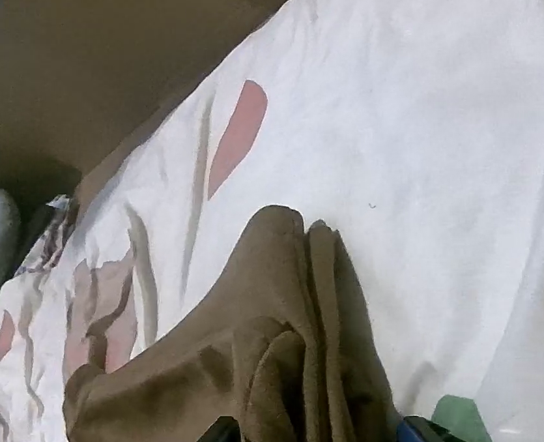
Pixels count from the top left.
How much distance separates the camera from pixel column 474, row 328 (cm)? -> 12.8
Estimate depth: pixel column 89, row 269. Answer in cm. -> 44.6
How much depth separates pixel column 110, row 356 from pixel column 32, row 271 (cm)? -> 32.4
what is distance of pixel column 254, row 300 to the camera
Answer in cm. -> 16.6
How much distance separates the camera from pixel column 242, row 207 (cm)? -> 25.0
